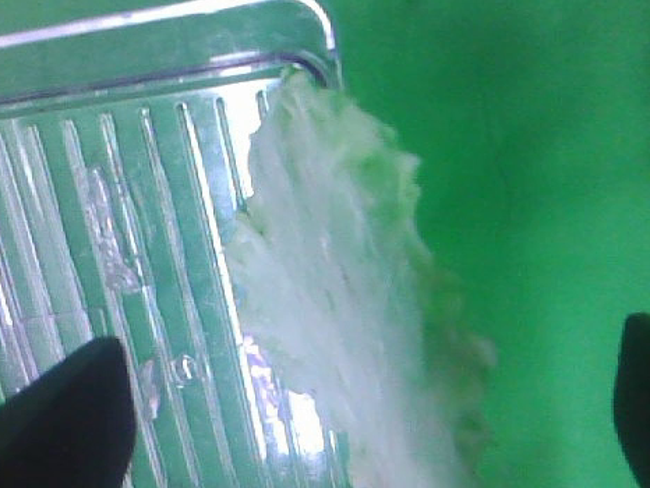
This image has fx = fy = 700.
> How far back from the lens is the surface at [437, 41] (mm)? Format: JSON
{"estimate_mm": 167}
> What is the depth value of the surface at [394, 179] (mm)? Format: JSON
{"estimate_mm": 106}
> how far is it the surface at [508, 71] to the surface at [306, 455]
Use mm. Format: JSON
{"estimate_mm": 123}
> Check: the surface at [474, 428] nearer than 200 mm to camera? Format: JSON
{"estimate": true}
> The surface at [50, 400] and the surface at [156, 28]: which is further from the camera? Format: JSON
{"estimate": "surface at [156, 28]"}
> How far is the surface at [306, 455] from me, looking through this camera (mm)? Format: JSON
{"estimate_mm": 210}
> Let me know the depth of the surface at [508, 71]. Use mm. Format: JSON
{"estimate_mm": 167}
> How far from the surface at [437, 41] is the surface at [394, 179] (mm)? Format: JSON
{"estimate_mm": 75}
